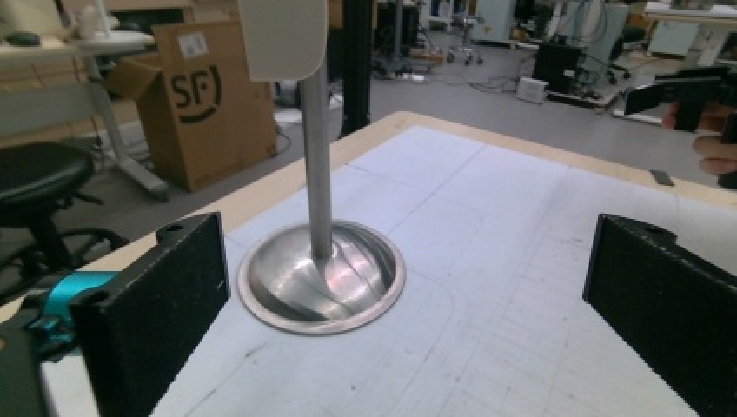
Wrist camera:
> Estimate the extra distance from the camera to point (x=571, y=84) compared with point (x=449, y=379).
268.3 centimeters
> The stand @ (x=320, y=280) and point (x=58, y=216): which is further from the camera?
point (x=58, y=216)
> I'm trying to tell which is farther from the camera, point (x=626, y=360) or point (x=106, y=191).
point (x=106, y=191)
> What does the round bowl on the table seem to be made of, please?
It seems to be made of shiny metal, such as stainless steel.
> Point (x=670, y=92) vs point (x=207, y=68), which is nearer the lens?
point (x=670, y=92)
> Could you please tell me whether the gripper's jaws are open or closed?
Wide open
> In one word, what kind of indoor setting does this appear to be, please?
Laboratory
